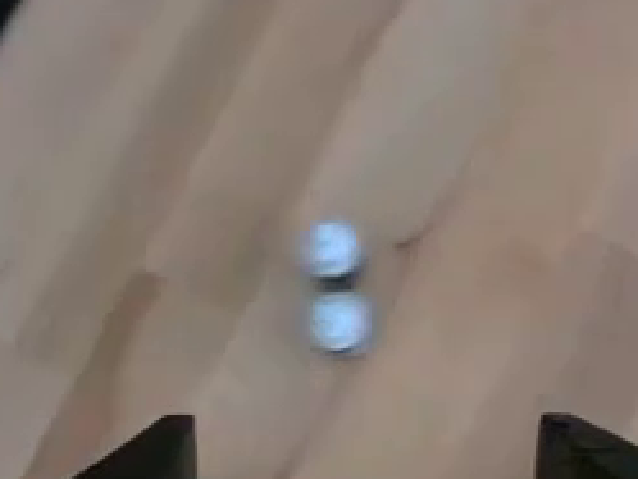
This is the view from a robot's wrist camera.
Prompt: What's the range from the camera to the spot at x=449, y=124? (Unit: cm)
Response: 30.3 cm.

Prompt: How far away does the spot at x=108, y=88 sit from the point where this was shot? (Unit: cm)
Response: 32.2 cm.

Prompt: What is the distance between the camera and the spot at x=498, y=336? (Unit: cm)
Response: 28.1 cm.

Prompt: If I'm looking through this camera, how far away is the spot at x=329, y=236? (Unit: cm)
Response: 25.5 cm.

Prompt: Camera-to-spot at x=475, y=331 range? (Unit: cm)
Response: 28.2 cm.

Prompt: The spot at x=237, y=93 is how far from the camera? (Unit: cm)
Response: 31.5 cm.

